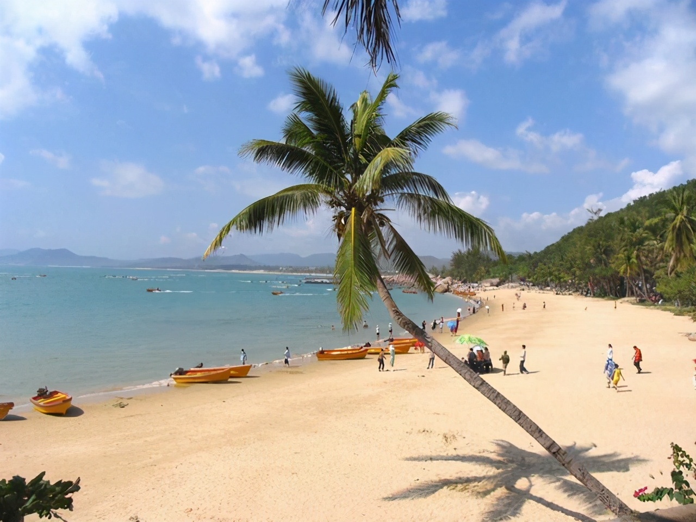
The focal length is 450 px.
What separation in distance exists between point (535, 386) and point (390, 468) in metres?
7.53

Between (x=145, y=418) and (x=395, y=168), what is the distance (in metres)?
11.6

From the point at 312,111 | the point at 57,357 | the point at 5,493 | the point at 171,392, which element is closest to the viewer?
the point at 5,493

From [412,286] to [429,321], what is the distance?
40.2 meters

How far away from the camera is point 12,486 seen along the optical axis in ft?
9.84

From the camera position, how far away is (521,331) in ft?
104

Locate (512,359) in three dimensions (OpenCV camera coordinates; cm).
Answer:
(760, 454, 2075)

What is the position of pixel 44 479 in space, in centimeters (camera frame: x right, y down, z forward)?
(-657, 472, 972)

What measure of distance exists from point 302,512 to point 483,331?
96.4 ft

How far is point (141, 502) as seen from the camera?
7.53 m

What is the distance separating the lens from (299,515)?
680 centimetres

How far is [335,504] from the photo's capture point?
706 centimetres

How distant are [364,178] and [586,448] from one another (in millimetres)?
7181

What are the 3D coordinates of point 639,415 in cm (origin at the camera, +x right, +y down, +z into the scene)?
(676, 358, 1041)

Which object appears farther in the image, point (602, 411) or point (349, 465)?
point (602, 411)

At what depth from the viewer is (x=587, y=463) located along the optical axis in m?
8.01

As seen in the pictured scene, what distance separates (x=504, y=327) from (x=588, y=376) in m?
21.4

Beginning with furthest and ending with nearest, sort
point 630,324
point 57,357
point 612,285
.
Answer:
1. point 612,285
2. point 630,324
3. point 57,357

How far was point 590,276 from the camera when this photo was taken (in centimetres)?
6156

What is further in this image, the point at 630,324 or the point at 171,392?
the point at 630,324

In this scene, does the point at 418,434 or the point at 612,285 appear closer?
the point at 418,434

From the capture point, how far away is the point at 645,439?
892cm

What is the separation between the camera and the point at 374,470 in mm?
8203
